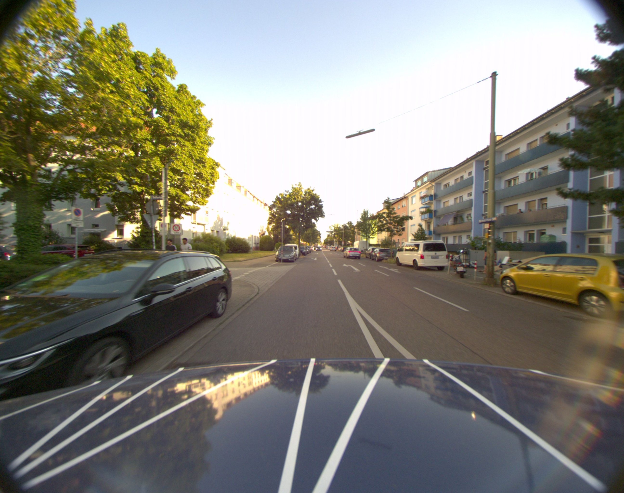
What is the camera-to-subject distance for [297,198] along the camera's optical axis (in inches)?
1015

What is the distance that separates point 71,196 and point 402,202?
51.2 meters

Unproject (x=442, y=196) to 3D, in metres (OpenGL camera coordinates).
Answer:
(19.55, 8.00, -33.16)

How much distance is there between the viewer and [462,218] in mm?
29687

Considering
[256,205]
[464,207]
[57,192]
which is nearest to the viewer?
[57,192]

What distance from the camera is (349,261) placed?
23680 mm

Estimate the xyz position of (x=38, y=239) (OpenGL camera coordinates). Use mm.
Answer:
(-12410, 429, -9908)

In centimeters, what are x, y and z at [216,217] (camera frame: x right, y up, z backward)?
(-1295, 420, -2920)

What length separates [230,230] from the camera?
1382 inches

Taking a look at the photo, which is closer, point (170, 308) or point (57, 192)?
point (170, 308)

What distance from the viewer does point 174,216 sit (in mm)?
18109

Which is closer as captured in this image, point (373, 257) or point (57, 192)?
point (57, 192)

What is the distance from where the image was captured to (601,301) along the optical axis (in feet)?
16.6

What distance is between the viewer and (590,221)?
52.8ft

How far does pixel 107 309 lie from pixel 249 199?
4350 cm

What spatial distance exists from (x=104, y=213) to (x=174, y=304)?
27015mm

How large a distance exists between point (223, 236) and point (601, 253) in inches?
1473

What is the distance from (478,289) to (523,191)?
17864 mm

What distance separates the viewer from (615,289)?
189 inches

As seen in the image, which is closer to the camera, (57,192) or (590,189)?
(57,192)

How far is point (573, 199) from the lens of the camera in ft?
30.6

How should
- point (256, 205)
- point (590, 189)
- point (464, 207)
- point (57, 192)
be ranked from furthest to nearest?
point (256, 205) > point (464, 207) > point (590, 189) > point (57, 192)

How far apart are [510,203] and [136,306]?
30.4 m
